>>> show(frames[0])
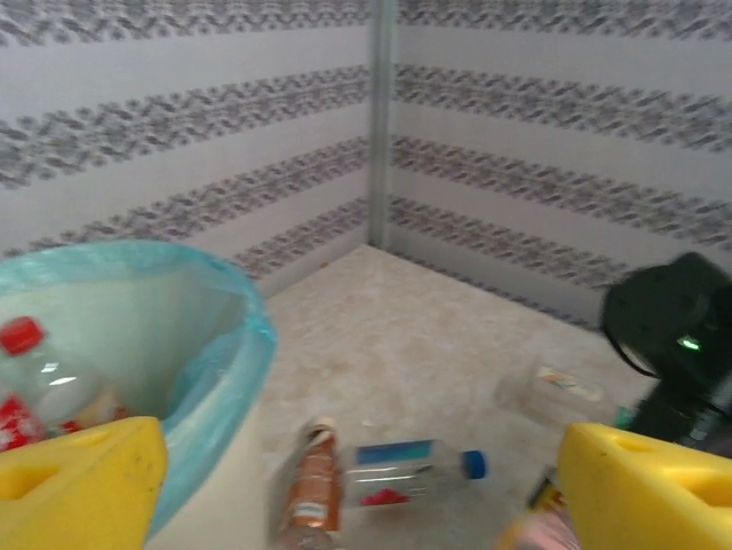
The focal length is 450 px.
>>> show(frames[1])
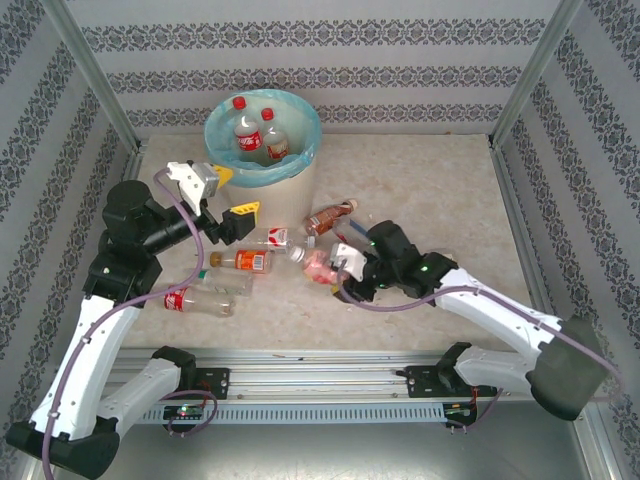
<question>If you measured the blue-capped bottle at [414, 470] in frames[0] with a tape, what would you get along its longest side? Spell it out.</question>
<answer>Sixteen centimetres</answer>
